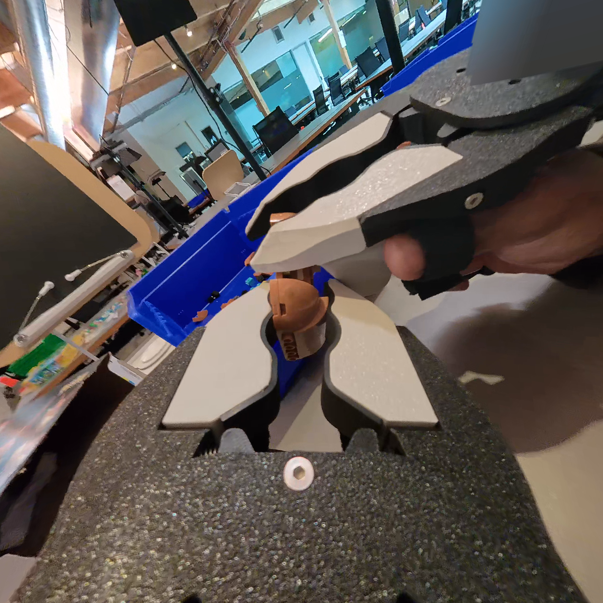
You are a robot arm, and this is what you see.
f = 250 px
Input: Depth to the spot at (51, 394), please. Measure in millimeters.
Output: 390 mm
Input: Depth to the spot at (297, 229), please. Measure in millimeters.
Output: 104 mm
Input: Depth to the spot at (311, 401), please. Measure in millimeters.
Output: 229 mm
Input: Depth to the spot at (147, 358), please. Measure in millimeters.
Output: 484 mm
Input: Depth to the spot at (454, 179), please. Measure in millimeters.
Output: 83 mm
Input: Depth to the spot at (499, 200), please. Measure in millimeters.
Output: 87 mm
